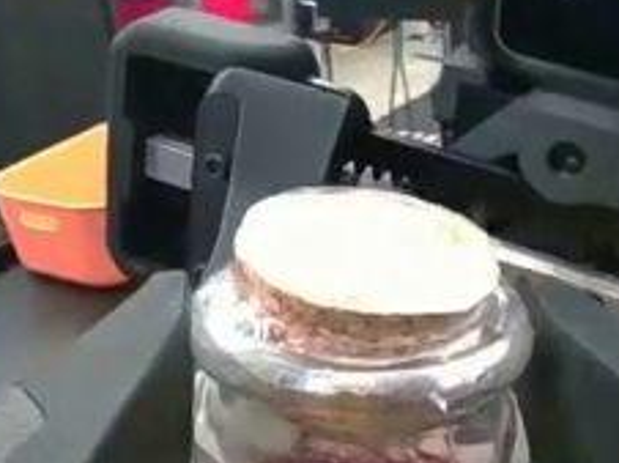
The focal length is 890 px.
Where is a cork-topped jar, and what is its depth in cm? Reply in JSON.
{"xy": [362, 327], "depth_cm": 8.9}
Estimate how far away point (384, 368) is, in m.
0.09
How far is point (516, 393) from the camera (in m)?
0.10
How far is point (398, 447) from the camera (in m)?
0.09
